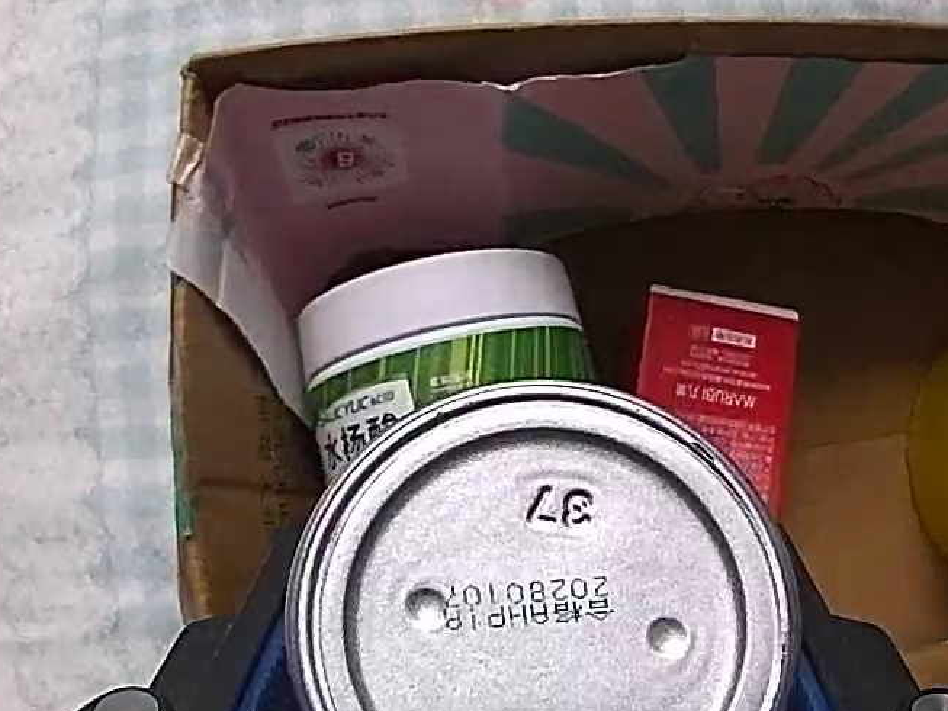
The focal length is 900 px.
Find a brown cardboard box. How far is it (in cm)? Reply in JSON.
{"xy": [880, 290], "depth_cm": 26.5}
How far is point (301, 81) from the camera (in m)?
0.174
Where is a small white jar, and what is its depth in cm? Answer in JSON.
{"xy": [404, 337], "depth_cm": 18.6}
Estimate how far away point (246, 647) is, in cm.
8.6
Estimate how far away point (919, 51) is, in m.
0.186
